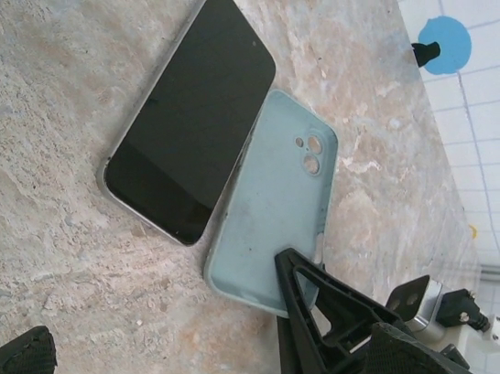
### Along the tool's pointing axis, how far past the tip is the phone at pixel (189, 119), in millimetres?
About 133 millimetres, forward only.

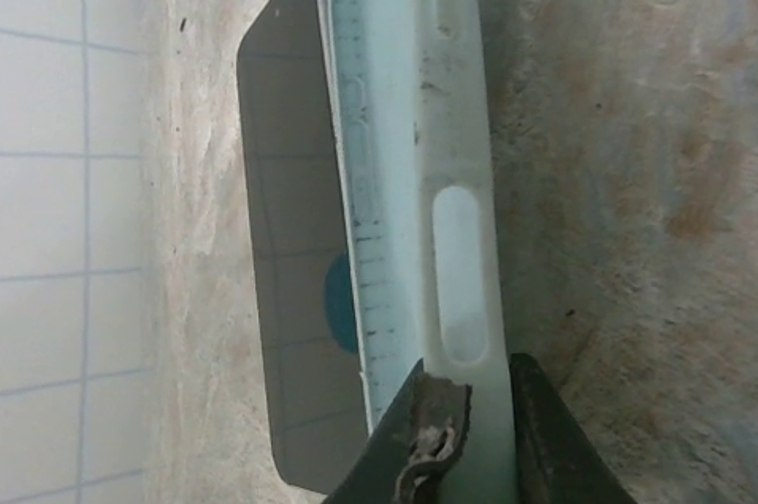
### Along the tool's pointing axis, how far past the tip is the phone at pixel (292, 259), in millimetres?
About 81 millimetres, forward only.

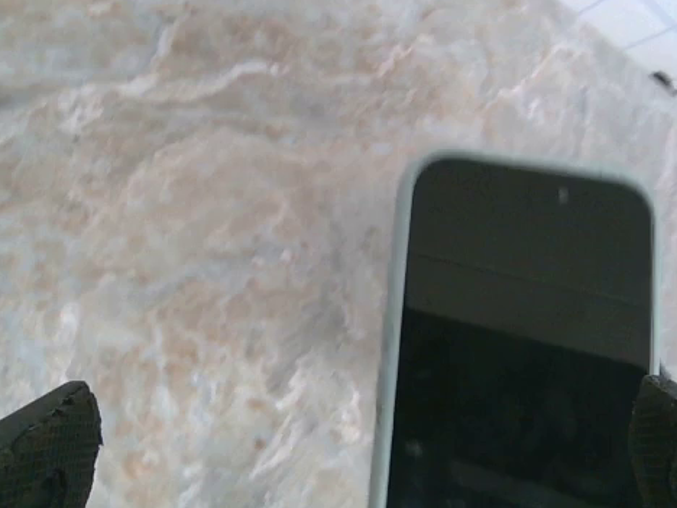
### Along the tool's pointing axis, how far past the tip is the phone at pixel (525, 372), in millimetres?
About 43 millimetres, forward only.

